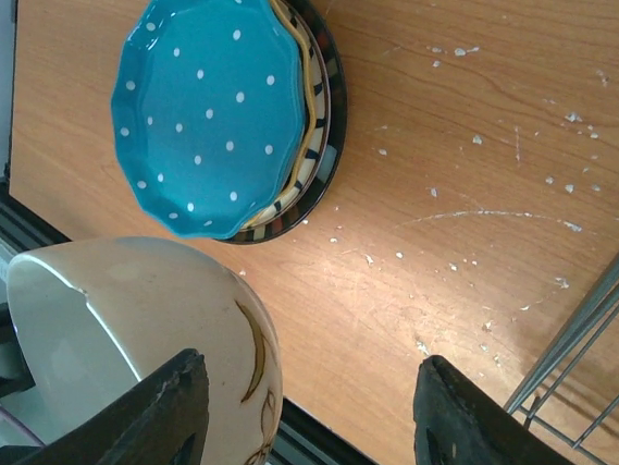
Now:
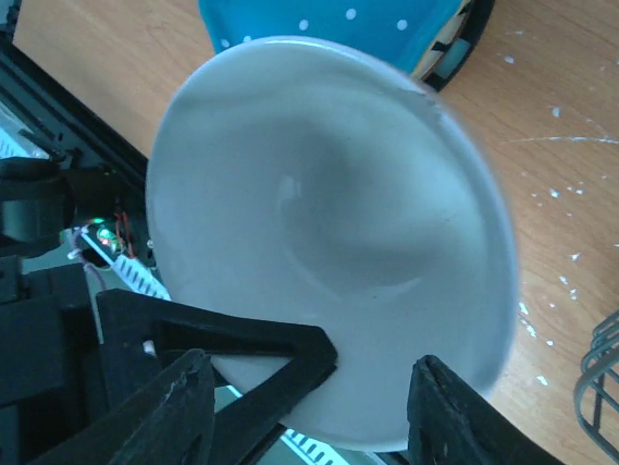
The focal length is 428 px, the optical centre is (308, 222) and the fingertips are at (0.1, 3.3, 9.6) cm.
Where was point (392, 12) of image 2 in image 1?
[258, 141]
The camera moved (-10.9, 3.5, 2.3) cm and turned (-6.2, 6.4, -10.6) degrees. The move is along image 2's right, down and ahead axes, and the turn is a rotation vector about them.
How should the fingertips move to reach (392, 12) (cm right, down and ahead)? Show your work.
In image 1: (258, 141)
Lens distortion: small
With the camera's turn undone = (258, 141) rotated by (6.2, -6.4, 10.6) degrees = (228, 77)
Parallax in x = 228 - 392 = -164 px
Pixels from centre = 228 - 308 = -80 px
Depth = (focal length · move right - pixels from centre · move ahead) / parallax = (428 · (-10.9) - (-80) · 2.3) / (-164) = (-4665.2 - (-184)) / (-164) = -4481.2 / (-164) = 27.3 cm
Right of the camera ≈ 5.4 cm
Down from the camera ≈ -13.6 cm
From the fingertips = (right, down, depth) - fingertips = (5.4, -13.6, 27.3) - (0.1, 3.3, 9.6) = (5.3, -16.9, 17.7) cm
If I closed now, would that point be between the fingertips? no
